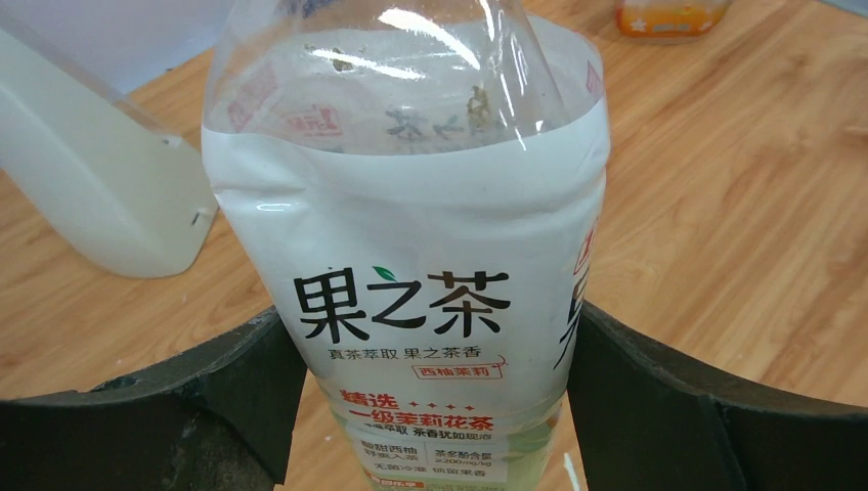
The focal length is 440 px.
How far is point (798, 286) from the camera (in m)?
0.317
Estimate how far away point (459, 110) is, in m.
0.077
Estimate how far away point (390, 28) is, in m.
0.083
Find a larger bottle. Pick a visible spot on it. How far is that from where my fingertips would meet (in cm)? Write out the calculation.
Where the fingertips would meet: pixel (437, 301), depth ≈ 14.9 cm
Larger bottle: pixel (405, 127), depth ≈ 7.6 cm
Ahead = object depth − fingertip depth = 7.6 − 14.9 = -7.3 cm
Right of the fingertips ≈ -0.5 cm
Down from the fingertips ≈ -3.8 cm
Total distance = √(ahead² + right² + down²) = √((-7.3)² + (-0.5)² + (-3.8)²) = 8.2 cm
